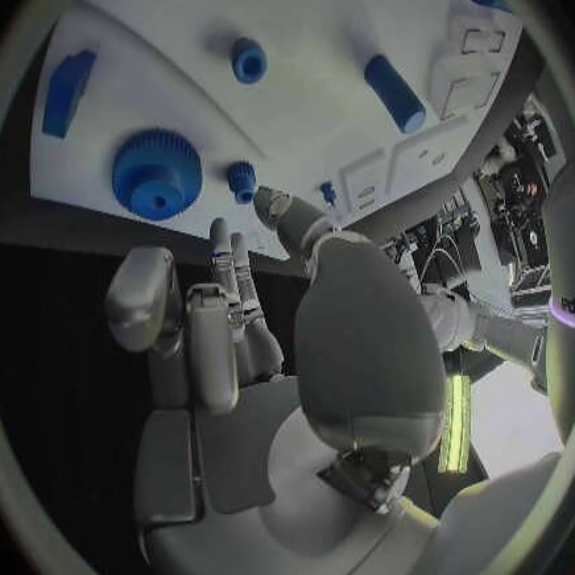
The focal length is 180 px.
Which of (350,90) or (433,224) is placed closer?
(350,90)

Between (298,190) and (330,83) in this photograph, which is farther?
(298,190)

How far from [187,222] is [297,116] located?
132 millimetres

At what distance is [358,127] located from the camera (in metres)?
0.12

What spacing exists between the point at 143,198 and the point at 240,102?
76 mm

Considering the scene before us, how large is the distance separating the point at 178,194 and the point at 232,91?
2.41 inches

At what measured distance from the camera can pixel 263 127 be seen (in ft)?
0.33

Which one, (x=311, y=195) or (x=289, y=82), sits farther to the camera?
(x=311, y=195)

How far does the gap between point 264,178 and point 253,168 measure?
0.059ft

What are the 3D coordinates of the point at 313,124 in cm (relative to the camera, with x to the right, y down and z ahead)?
(2.0, -9.7, 11.0)

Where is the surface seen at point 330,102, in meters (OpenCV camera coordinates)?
(0.030, -0.100, 0.093)

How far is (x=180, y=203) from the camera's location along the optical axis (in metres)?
0.10

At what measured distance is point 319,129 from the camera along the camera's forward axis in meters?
0.12

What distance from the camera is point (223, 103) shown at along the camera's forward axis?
2.96 inches

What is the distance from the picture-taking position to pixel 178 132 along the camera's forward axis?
79 mm

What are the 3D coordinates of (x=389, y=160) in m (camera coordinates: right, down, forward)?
(0.123, -0.120, 0.170)

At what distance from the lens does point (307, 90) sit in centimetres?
8.2

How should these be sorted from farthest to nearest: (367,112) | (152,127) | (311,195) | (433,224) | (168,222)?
1. (433,224)
2. (311,195)
3. (168,222)
4. (367,112)
5. (152,127)

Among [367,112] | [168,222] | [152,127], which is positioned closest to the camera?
[152,127]

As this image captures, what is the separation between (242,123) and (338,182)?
136mm

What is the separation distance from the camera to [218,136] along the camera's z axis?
9.5cm

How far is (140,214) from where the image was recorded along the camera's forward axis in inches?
3.67

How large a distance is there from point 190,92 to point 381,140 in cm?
17.0
